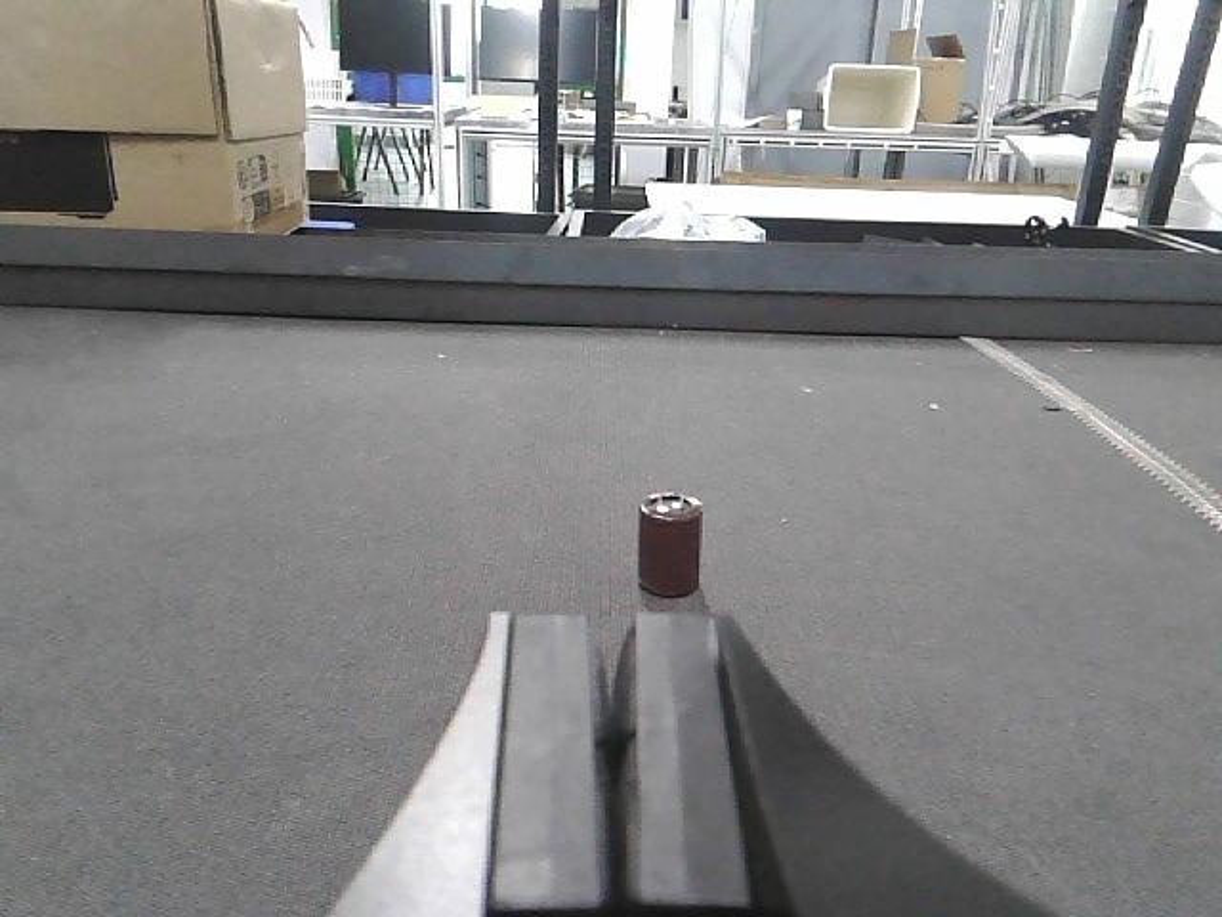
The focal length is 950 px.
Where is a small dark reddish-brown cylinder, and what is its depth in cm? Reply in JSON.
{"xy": [671, 543], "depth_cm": 46.5}
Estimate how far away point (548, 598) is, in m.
0.440
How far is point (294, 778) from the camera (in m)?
0.325
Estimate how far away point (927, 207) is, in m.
2.052
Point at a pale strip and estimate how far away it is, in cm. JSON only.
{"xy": [1129, 442], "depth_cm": 67.2}
